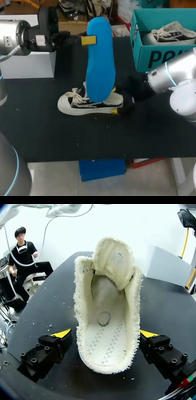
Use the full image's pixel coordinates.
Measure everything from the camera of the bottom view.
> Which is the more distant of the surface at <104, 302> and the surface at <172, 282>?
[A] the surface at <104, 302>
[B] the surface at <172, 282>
[B] the surface at <172, 282>
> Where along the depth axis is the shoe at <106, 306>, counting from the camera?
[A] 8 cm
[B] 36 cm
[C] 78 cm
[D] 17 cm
[D] 17 cm
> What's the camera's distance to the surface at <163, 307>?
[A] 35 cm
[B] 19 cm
[B] 19 cm
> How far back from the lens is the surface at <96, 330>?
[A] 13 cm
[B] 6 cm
[A] 13 cm
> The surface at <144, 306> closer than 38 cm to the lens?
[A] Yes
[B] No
[A] Yes
